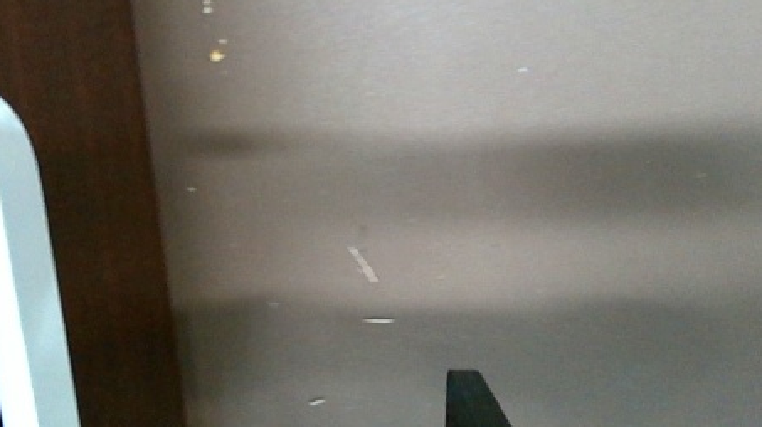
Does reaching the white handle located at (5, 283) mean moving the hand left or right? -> left
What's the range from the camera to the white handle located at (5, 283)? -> about 112 millimeters
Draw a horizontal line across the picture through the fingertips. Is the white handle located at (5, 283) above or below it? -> above
